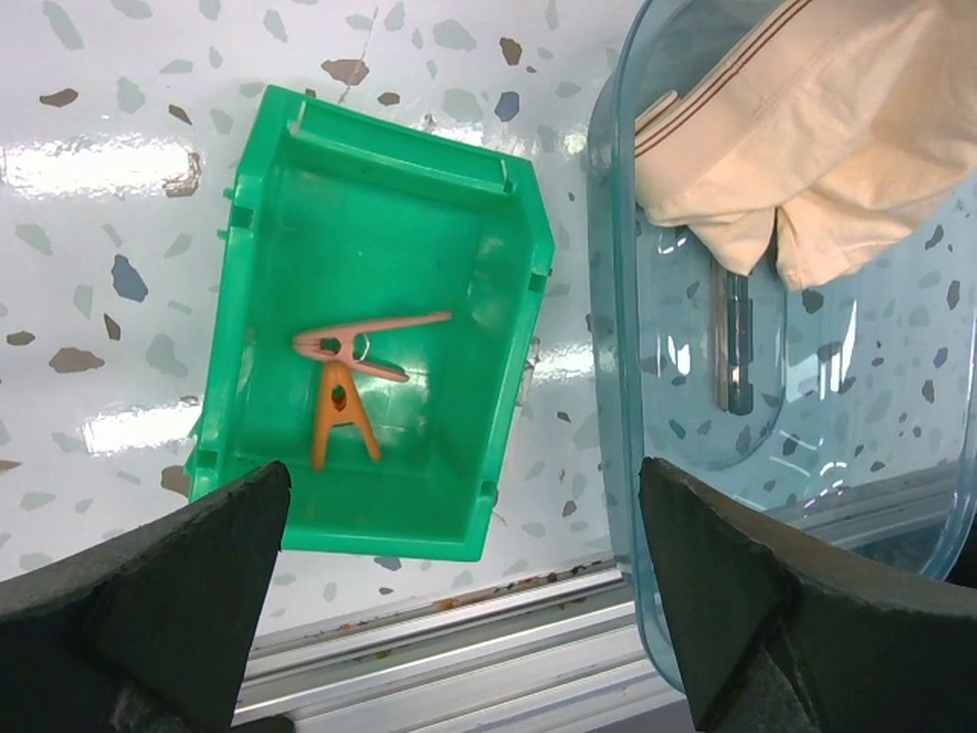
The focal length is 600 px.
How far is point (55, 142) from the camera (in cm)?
25.1
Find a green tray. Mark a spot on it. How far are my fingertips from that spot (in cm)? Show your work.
Where the fingertips would meet: pixel (465, 469), depth ≈ 14.8 cm
Green tray: pixel (364, 217), depth ≈ 29.1 cm
Forward = object depth − fingertip depth = 29.1 − 14.8 = 14.3 cm
Right of the fingertips ≈ -5.8 cm
Down from the fingertips ≈ -10.0 cm
Straight-line distance = √(forward² + right² + down²) = √(14.3² + (-5.8)² + (-10.0)²) = 18.4 cm
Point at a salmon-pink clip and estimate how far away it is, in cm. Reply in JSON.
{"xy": [344, 335], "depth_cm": 28.5}
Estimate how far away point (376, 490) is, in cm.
28.6
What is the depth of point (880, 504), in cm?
44.1
